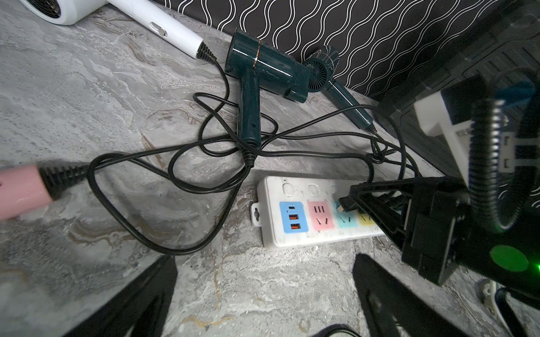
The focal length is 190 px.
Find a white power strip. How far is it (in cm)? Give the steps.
Position in the image: (295, 213)
Opposite edges: (312, 178), (319, 243)
Span in pixels = sqrt((319 - 312)^2 + (243 - 178)^2) = 65 px
Real span ≈ 7.9 cm
Depth = focal length * real span / span in pixels = 190 * 7.9 / 65 = 23.1 cm
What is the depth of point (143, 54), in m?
0.275
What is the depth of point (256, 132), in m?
0.245
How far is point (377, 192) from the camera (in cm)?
21.6
